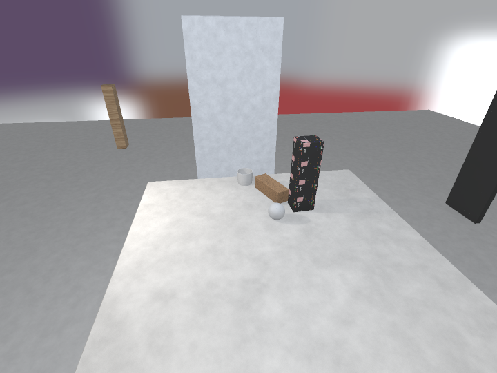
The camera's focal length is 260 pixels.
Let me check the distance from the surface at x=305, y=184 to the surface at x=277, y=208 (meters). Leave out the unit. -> 0.110
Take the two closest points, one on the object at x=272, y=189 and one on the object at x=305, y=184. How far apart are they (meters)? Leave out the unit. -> 0.008
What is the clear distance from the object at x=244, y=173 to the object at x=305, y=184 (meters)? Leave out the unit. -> 0.166
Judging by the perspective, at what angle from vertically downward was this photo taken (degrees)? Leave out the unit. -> 60
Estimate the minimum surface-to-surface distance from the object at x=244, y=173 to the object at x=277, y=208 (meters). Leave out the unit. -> 0.185
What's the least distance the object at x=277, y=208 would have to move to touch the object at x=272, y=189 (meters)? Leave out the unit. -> 0.047
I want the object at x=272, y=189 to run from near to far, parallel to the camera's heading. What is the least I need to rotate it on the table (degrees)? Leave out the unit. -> 32
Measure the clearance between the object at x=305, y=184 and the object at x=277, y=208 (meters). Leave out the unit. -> 0.039
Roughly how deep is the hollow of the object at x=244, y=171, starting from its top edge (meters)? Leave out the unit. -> 0.044
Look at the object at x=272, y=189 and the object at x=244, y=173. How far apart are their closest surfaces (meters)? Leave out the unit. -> 0.022
